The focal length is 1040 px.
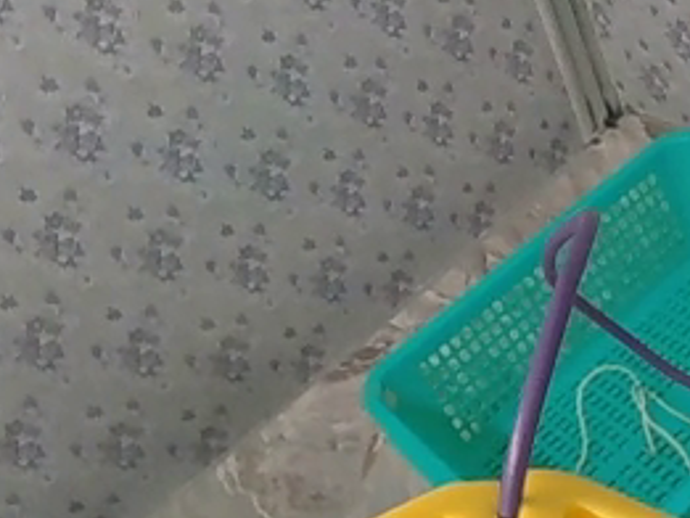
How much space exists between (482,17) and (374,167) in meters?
0.185

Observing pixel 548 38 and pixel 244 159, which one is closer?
pixel 244 159

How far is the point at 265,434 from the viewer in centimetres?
93.1

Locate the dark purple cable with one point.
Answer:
(540, 376)

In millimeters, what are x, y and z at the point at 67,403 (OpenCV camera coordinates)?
(-225, 116, 909)

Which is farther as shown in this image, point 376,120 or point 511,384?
point 376,120

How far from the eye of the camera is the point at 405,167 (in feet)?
3.313

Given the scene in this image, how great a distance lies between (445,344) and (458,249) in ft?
1.044

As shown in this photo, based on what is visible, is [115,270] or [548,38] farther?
[548,38]

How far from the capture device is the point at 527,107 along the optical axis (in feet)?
3.501

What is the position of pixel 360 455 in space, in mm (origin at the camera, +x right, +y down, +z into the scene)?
(15, 157, 860)

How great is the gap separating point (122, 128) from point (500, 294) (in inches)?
13.00

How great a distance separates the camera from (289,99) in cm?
91.9

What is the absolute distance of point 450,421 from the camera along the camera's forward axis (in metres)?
0.790

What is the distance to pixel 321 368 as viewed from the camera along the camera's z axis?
96.2cm

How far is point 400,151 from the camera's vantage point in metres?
1.002

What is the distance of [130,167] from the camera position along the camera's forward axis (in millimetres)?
866

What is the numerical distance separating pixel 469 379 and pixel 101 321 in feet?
1.033
